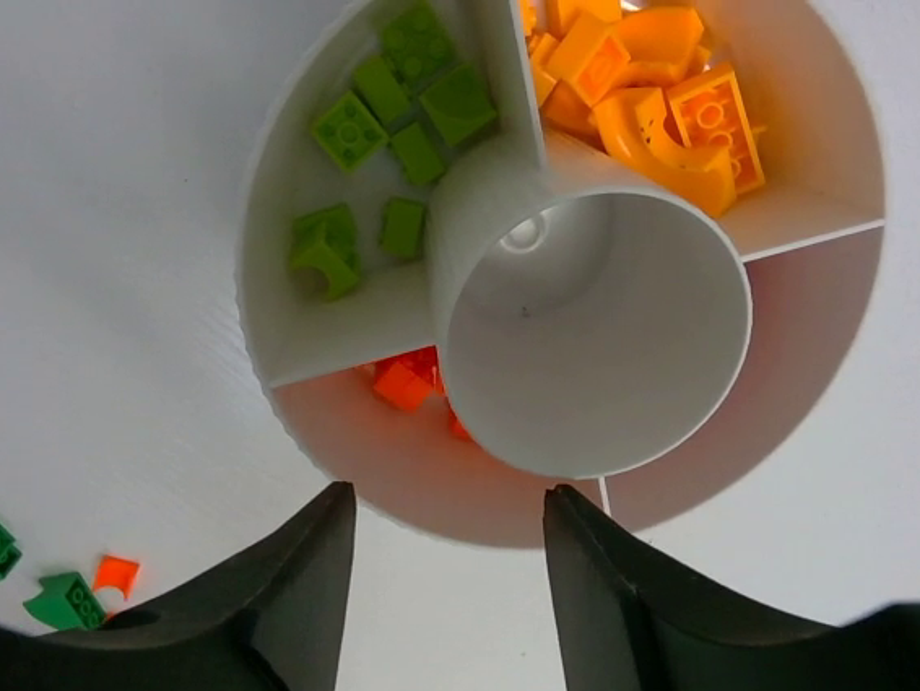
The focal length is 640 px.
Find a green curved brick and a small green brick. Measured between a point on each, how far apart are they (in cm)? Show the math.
Green curved brick: pixel (345, 130), depth ≈ 17.5 cm
Small green brick: pixel (457, 104), depth ≈ 17.4 cm
Difference in the image plane ≈ 3.2 cm
Depth difference = 17.5 − 17.4 = 0.1 cm
Straight-line distance = √(difference in the image plane² + depth difference²) = √(3.2² + 0.1²) = 3.2 cm
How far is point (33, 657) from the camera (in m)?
0.04
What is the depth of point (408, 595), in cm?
31.5
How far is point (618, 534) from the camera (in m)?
0.11
